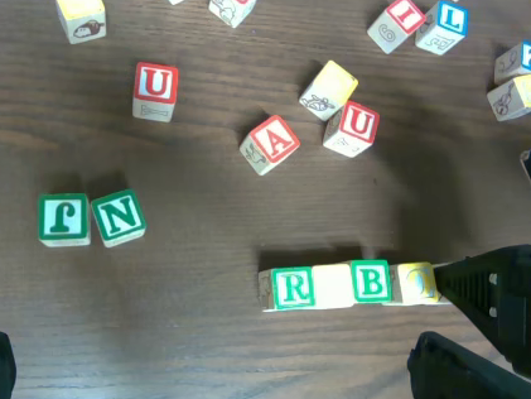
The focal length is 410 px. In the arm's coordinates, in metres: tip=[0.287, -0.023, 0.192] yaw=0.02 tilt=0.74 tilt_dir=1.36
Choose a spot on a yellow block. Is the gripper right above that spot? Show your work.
Yellow block: pixel (529, 85)
Where the gripper would land: (147, 332)
Error right in the image ~ 0.328 m
Error up in the image ~ 0.216 m
Image right, in the arm's axes = (cos(yaw), sin(yaw)) = (cos(0.02), sin(0.02)) = (1.000, 0.020)
Image up, in the arm's axes = (-sin(yaw), cos(yaw)) = (-0.020, 1.000)
Move = error right * image right + error up * image up = 0.328 * (1.000, 0.020) + 0.216 * (-0.020, 1.000) = (0.324, 0.223) m
Goal = tip + move = (0.287, -0.023) + (0.324, 0.223) = (0.611, 0.200) m
Length of the move = sqrt(0.324**2 + 0.223**2) = 0.393 m
Lined up (within 0.02 m)? 0.393 >= 0.02, so no
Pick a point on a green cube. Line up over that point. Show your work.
Green cube: pixel (117, 208)
Where the gripper would land: (147, 332)
Error right in the image ~ -0.025 m
Error up in the image ~ 0.079 m
Image right, in the arm's axes = (cos(yaw), sin(yaw)) = (cos(0.02), sin(0.02)) = (1.000, 0.020)
Image up, in the arm's axes = (-sin(yaw), cos(yaw)) = (-0.020, 1.000)
Move = error right * image right + error up * image up = -0.025 * (1.000, 0.020) + 0.079 * (-0.020, 1.000) = (-0.027, 0.079) m
Goal = tip + move = (0.287, -0.023) + (-0.027, 0.079) = (0.260, 0.056) m
Length of the move = sqrt((-0.027)**2 + 0.079**2) = 0.083 m
Lined up before moving (within 0.02 m)? 0.083 >= 0.02, so no
